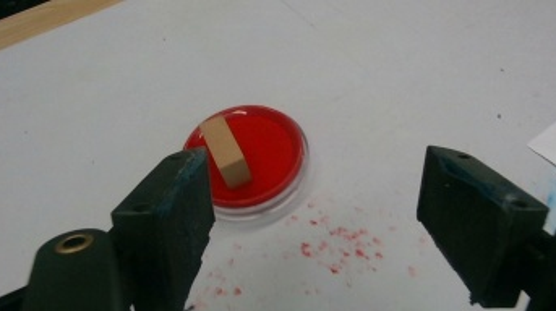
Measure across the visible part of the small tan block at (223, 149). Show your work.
Real span: about 4.2 cm
Endpoints: (208, 118), (241, 183)
Apparent span = sqrt((241 - 208)^2 + (183 - 118)^2) = 73 px
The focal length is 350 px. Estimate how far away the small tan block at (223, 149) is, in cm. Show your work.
Distance = focal length * real span / apparent span = 350 * 4.2 / 73 = 20.1 cm
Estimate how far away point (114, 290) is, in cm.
6.1
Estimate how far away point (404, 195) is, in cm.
20.6
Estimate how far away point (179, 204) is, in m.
0.084
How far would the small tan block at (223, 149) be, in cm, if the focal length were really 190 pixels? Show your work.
Distance = focal length * real span / apparent span = 190 * 4.2 / 73 = 10.9 cm
